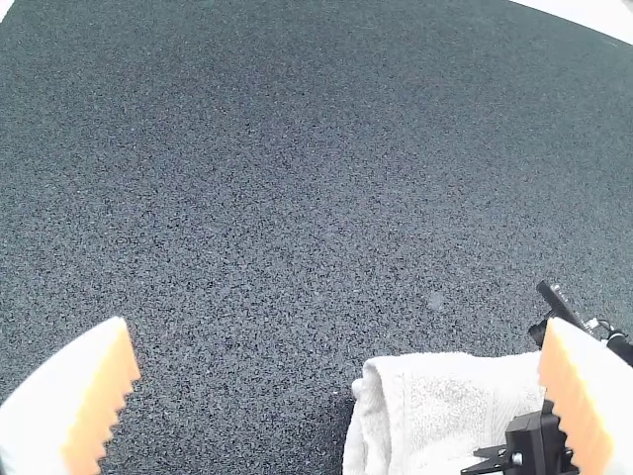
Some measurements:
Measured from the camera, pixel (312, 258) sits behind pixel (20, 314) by 8.3 centimetres.
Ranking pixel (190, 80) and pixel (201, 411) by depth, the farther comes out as pixel (190, 80).
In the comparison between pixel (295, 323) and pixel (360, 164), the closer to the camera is pixel (295, 323).
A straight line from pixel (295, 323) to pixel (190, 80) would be 23.3 centimetres long.
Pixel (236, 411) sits 29.5 centimetres from the camera.
